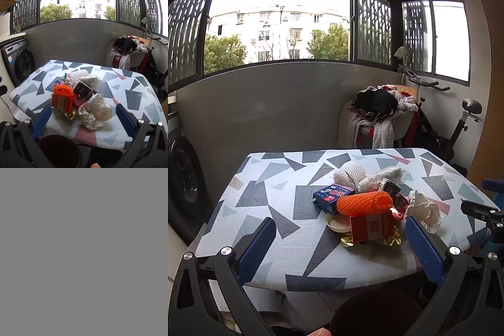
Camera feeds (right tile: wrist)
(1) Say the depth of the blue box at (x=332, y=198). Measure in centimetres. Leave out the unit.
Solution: 38.0
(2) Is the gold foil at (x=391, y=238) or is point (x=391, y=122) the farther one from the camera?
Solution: point (x=391, y=122)
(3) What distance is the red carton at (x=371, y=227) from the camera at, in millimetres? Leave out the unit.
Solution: 300
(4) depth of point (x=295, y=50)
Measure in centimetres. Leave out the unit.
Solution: 111.0
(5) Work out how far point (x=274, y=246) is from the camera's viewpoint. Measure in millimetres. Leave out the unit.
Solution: 311
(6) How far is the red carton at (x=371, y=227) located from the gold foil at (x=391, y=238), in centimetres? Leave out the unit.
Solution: 6.4
